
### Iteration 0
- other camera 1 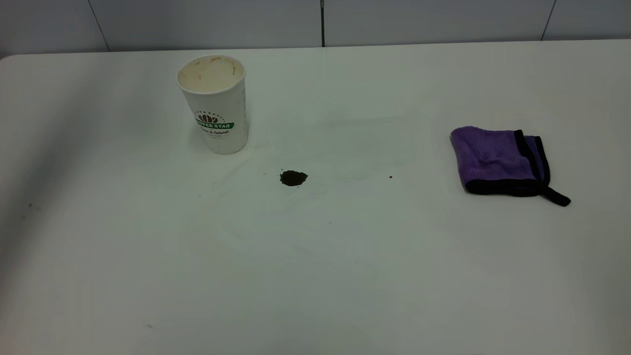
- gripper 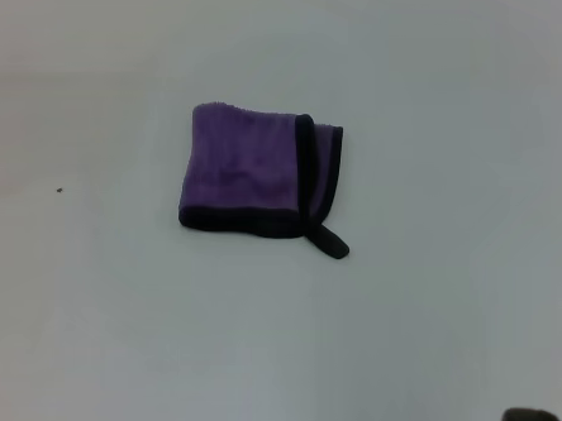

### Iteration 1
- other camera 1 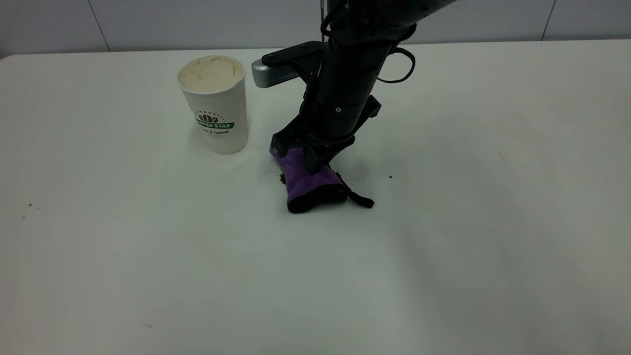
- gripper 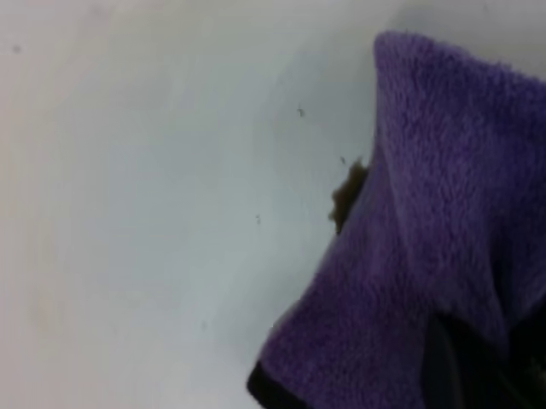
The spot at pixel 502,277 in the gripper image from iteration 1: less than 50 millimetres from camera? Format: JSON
{"estimate": false}
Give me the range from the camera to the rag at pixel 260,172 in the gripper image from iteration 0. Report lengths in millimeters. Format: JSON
{"estimate_mm": 585}
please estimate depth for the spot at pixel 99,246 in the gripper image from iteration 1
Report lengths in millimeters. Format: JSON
{"estimate_mm": 170}
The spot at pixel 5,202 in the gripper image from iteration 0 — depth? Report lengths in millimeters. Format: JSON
{"estimate_mm": 586}
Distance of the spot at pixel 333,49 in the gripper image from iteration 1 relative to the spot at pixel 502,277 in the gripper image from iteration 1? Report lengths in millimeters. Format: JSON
{"estimate_mm": 80}
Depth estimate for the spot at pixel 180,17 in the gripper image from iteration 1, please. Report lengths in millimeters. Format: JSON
{"estimate_mm": 160}
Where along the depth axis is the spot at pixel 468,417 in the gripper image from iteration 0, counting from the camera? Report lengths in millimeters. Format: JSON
{"estimate_mm": 486}
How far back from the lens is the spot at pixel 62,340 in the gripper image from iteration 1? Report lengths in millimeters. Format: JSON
{"estimate_mm": 175}
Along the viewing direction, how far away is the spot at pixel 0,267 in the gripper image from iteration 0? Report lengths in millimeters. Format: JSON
{"estimate_mm": 553}
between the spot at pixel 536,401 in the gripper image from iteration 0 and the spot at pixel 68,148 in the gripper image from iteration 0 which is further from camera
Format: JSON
{"estimate": "spot at pixel 68,148 in the gripper image from iteration 0"}
